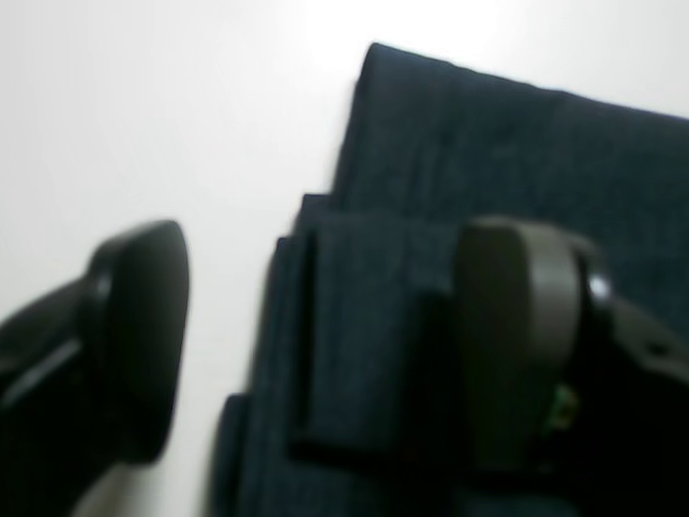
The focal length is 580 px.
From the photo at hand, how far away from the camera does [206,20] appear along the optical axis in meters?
0.16

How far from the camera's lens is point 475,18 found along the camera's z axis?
0.17 metres

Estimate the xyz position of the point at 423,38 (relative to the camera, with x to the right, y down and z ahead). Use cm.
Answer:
(2.1, -6.0, 16.4)

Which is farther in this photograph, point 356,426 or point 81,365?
point 356,426

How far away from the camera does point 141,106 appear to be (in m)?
0.16

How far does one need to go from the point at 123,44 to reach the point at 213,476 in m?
0.12

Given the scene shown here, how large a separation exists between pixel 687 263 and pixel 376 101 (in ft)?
0.30

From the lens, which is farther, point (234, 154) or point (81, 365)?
point (234, 154)

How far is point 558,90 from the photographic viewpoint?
155mm

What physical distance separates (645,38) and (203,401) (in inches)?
6.22

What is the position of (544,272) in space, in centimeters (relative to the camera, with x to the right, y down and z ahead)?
(2.7, 0.2, 8.0)

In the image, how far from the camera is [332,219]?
13.8 centimetres

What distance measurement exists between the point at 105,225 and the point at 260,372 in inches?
2.29

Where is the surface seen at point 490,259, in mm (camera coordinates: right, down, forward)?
(23, 0, 95)

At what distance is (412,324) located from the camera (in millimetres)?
134

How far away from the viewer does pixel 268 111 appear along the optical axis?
159mm

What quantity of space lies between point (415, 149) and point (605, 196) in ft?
0.17

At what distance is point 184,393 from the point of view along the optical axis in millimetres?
150

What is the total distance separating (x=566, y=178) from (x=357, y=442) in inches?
3.43

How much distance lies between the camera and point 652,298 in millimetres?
148
